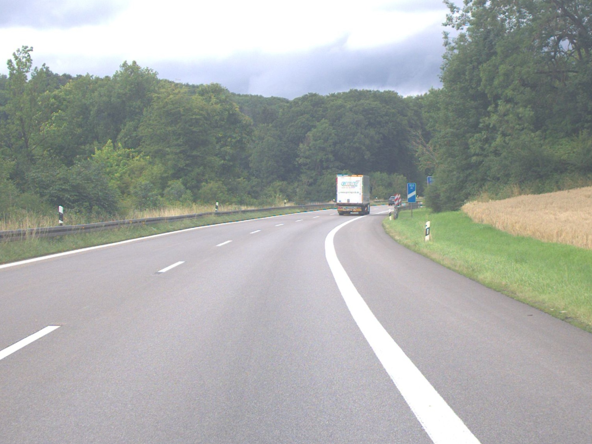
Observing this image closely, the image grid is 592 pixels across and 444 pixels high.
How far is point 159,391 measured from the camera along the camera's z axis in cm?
1093

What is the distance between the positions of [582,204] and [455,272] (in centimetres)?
3554

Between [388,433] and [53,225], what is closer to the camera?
[388,433]

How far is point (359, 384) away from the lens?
455 inches

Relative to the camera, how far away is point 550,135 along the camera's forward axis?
79.6 meters

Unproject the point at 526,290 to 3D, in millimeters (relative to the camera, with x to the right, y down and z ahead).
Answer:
(3929, 1164, 23043)

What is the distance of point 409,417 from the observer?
9.75 m

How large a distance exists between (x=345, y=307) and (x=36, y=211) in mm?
27703

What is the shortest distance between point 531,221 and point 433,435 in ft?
158

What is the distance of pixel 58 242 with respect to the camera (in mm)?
38940

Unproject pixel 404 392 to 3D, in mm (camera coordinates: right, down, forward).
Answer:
(884, 1383, 10994)

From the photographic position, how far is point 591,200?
65.9 m

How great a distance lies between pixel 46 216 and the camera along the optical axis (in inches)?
1802

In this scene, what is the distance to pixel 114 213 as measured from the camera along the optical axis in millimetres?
60629

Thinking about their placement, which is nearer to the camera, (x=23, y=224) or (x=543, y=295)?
(x=543, y=295)

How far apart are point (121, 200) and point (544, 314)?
44.7 metres

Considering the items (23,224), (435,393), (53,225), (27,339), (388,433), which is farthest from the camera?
(53,225)

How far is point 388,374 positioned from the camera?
1225 cm

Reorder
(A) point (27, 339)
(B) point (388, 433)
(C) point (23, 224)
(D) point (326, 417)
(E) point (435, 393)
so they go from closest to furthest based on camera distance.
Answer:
1. (B) point (388, 433)
2. (D) point (326, 417)
3. (E) point (435, 393)
4. (A) point (27, 339)
5. (C) point (23, 224)

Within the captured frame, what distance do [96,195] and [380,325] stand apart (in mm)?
43991

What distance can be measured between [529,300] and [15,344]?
9.74 m

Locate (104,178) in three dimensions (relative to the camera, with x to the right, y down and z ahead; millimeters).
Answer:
(-8839, -1997, 62393)

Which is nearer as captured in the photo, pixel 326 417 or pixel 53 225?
pixel 326 417
